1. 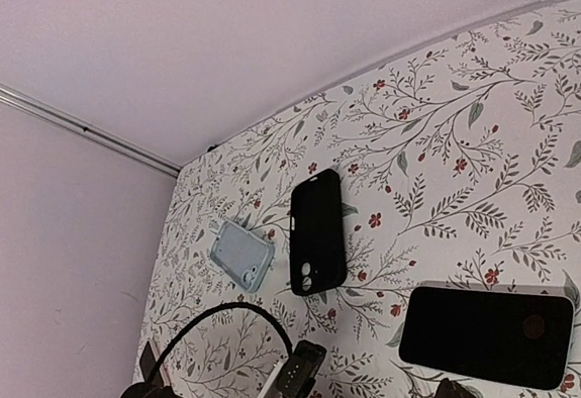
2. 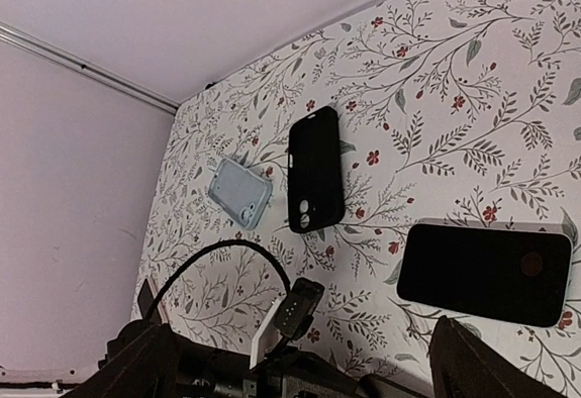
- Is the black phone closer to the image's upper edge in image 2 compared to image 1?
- Yes
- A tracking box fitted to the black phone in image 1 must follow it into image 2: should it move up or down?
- Up
